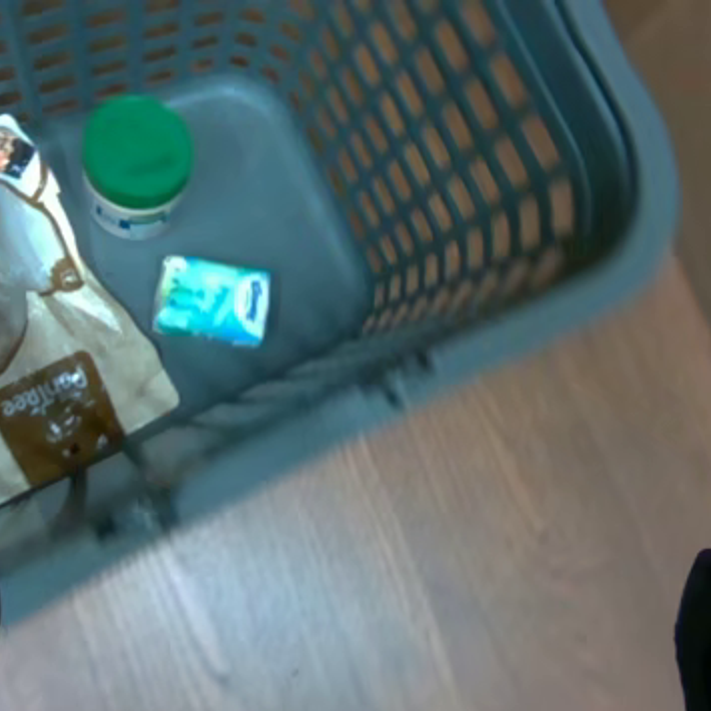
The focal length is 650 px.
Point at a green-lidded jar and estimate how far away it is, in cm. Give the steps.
Position in the image: (135, 157)
Endpoints: (137, 97), (137, 239)
Apparent size = 239 - 97 = 142 px
Real size ~ 9.3 cm
Distance = focal length * real size / apparent size = 650 * 9.3 / 142 = 42.6 cm
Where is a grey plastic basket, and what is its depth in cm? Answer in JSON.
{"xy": [429, 131], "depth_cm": 38.2}
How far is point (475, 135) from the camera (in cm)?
35.1
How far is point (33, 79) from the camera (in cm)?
40.6
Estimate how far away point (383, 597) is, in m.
0.502
